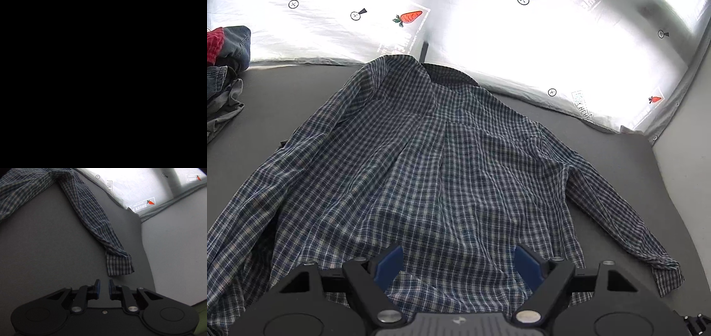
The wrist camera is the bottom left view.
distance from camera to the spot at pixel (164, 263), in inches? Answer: 19 inches
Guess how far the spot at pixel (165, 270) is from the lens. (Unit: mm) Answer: 451 millimetres
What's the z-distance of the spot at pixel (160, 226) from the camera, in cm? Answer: 57 centimetres
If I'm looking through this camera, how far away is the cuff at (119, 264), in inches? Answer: 10 inches
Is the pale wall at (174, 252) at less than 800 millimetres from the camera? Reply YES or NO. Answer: YES
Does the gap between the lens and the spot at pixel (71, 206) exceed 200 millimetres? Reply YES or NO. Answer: YES
